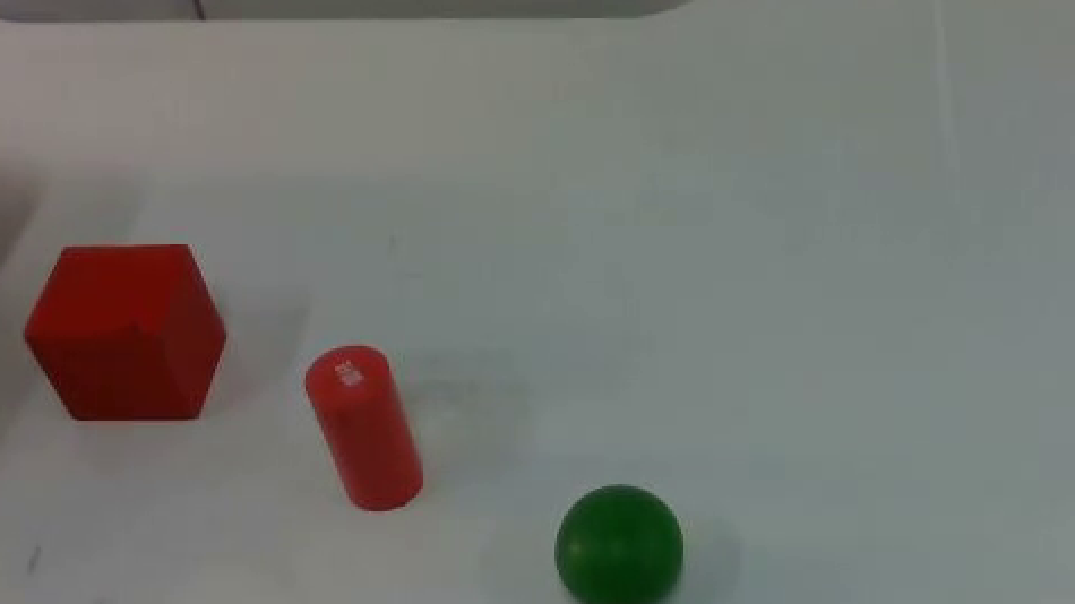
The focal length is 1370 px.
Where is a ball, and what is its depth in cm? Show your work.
Location: (618, 548)
Opposite edges: (555, 549), (684, 549)
Apparent size = 684 - 555 = 129 px
Physical size ≈ 4.3 cm
Distance = focal length * physical size / apparent size = 1370 * 4.3 / 129 = 45.7 cm
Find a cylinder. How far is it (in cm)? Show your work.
Location: (367, 428)
Opposite edges: (327, 444), (405, 412)
Apparent size = sqrt((405 - 327)^2 + (444 - 412)^2) = 84 px
Physical size ≈ 2.9 cm
Distance = focal length * physical size / apparent size = 1370 * 2.9 / 84 = 47.3 cm
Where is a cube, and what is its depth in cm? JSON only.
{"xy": [125, 333], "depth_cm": 50.8}
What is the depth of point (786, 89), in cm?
68.1
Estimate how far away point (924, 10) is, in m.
0.72
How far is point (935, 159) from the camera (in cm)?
63.9
